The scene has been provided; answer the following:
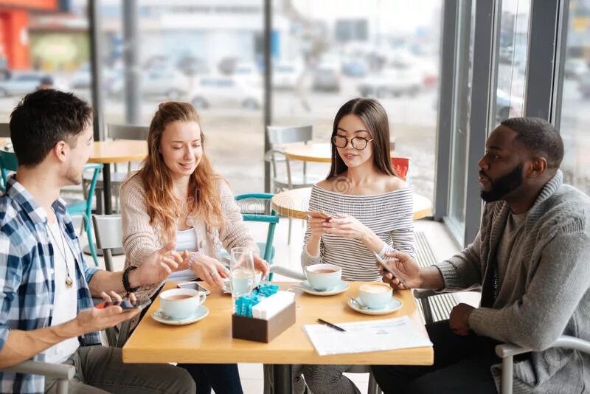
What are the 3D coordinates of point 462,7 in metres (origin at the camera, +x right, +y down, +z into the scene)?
(1.51, -1.71, 5.75)

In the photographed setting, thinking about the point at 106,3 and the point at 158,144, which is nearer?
the point at 158,144

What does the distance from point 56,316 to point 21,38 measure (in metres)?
5.84

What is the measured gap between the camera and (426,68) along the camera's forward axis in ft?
20.5

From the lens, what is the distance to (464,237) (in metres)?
4.89

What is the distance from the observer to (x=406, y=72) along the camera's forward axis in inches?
250

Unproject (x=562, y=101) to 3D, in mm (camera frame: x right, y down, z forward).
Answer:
(1235, -441, 2945)

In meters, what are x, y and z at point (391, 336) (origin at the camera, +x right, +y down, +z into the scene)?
(0.25, 0.36, 1.67)

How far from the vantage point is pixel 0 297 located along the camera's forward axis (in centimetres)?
159

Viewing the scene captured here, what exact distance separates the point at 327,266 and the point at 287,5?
15.7 ft

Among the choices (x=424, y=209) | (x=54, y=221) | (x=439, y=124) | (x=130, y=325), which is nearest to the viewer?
(x=54, y=221)

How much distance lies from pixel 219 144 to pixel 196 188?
4.31 metres

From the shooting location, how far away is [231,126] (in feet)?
21.9

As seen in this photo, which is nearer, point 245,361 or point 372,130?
point 245,361

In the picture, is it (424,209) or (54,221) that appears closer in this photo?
(54,221)

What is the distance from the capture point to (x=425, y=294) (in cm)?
220

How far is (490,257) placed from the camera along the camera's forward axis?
2.10 meters

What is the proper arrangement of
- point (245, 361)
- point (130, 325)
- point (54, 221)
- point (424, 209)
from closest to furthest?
point (245, 361) → point (54, 221) → point (130, 325) → point (424, 209)

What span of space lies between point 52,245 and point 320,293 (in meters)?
0.80

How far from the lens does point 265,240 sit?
558 cm

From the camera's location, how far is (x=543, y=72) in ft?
9.77

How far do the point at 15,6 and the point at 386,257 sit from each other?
19.6ft

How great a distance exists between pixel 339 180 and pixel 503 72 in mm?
2199
